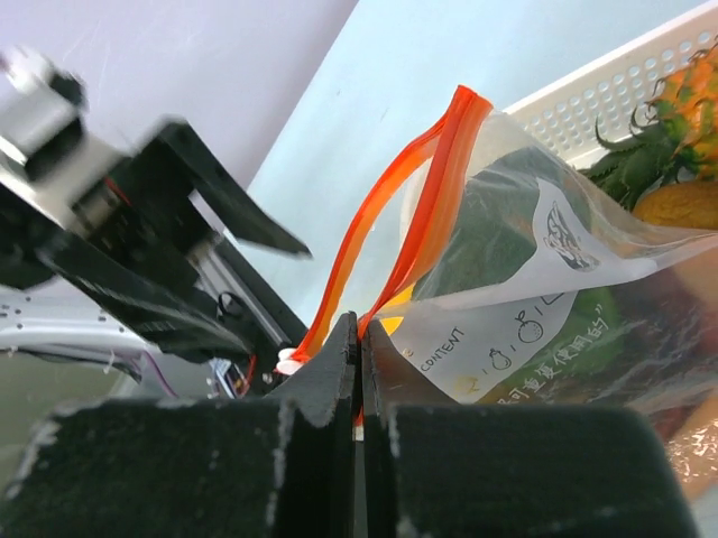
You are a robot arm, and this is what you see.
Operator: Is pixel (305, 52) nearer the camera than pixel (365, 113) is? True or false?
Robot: false
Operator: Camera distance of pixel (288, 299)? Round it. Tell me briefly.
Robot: Pixel (288, 299) lies at roughly 66 cm from the camera.
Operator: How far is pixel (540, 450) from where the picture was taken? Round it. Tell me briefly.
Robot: Relative to the camera, pixel (540, 450) sits at a depth of 3 cm.
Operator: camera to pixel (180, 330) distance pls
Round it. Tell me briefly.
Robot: Along the camera's viewing axis, pixel (180, 330) is 28 cm out.
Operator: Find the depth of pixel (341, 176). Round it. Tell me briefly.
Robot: Relative to the camera, pixel (341, 176) sits at a depth of 67 cm.
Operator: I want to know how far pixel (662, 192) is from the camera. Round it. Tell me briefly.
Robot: The distance between the lens and pixel (662, 192) is 31 cm.
